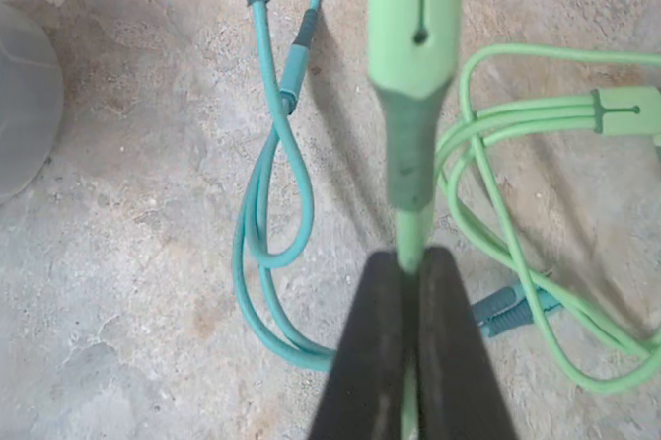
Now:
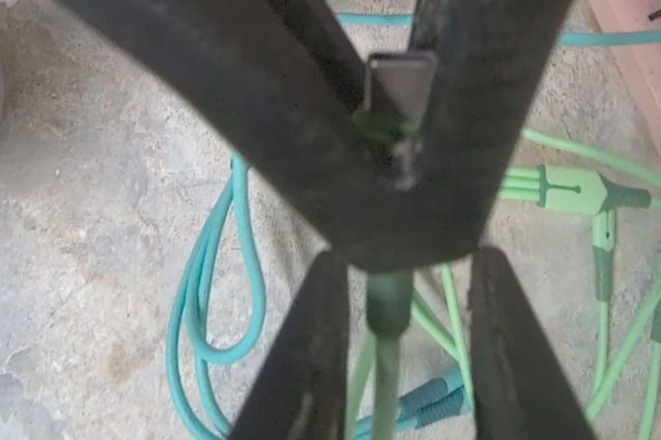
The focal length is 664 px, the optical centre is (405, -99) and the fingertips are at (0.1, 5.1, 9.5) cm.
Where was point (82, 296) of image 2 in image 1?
[160, 260]
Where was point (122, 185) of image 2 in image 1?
[183, 152]
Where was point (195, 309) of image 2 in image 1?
[255, 231]
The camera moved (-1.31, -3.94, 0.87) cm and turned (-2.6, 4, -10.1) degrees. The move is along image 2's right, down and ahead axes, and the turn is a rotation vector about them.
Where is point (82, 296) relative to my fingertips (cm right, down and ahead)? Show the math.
In image 1: (160, 260)
Lens distortion: small
With the camera's turn undone = (160, 260) rotated by (2.6, -4, 10.1) degrees = (54, 180)
Shift in y = 180 - 296 = -116 px
Pixels from centre = 180 - (-99) = 279 px
Depth = (focal length * move down - pixels from centre * move ahead) / shift = (664 * (-3.94) - 279 * 0.87) / (-116) = (-2616.16 - 242.73) / (-116) = -2858.89 / (-116) = 24.6 cm
Right of the camera ≈ -12.0 cm
Down from the camera ≈ 13.6 cm
Offset = (right, down, depth) - fingertips = (-12.0, 13.6, 24.6) - (0.1, 5.1, 9.5) = (-12.1, 8.5, 15.1) cm
If I closed now, would that point be between the fingertips? no
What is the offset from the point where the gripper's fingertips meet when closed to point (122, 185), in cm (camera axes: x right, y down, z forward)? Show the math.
In image 1: (183, 152)
Lens distortion: small
With the camera's turn undone = (183, 152) rotated by (2.6, -4, 10.1) degrees = (95, 78)
Shift in y = 78 - 185 = -107 px
Pixels from centre = 78 - (-99) = 177 px
Depth = (focal length * move down - pixels from centre * move ahead) / shift = (664 * (-3.94) - 177 * 0.87) / (-107) = (-2616.16 - 153.99) / (-107) = -2770.15 / (-107) = 25.9 cm
Right of the camera ≈ -11.0 cm
Down from the camera ≈ 10.3 cm
Offset = (right, down, depth) - fingertips = (-11.0, 10.3, 25.9) - (0.1, 5.1, 9.5) = (-11.1, 5.2, 16.4) cm
If I closed now, would that point be between the fingertips? no
